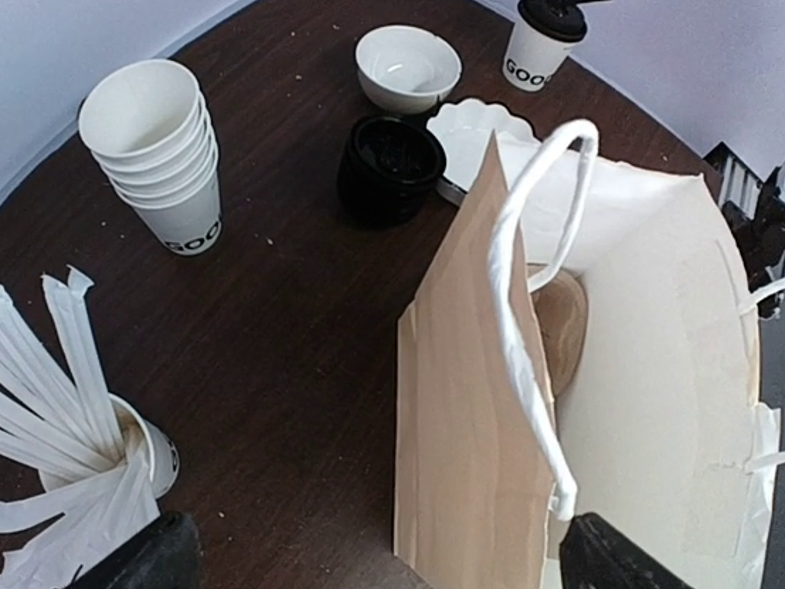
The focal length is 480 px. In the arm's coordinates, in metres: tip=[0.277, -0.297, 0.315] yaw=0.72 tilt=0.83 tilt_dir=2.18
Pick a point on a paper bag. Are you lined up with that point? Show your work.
Paper bag: at (469, 497)
Where the gripper would land if lowered straight down: (338, 502)
Gap right in the picture ≈ 0.053 m
Gap up in the picture ≈ 0.008 m
Picture right, in the arm's axes = (cos(yaw), sin(yaw)) = (cos(0.72), sin(0.72)) = (0.752, 0.659)
Picture up, in the arm's axes = (-sin(yaw), cos(yaw)) = (-0.659, 0.752)
Move = gap right · picture right + gap up · picture up = 0.053 · (0.752, 0.659) + 0.008 · (-0.659, 0.752) = (0.035, 0.041) m
New position = tip + move = (0.277, -0.297) + (0.035, 0.041) = (0.312, -0.256) m
Distance to move = √(0.035² + 0.041²) = 0.054 m
Lined up (within 0.02 m)? 0.054 ≥ 0.02, so no
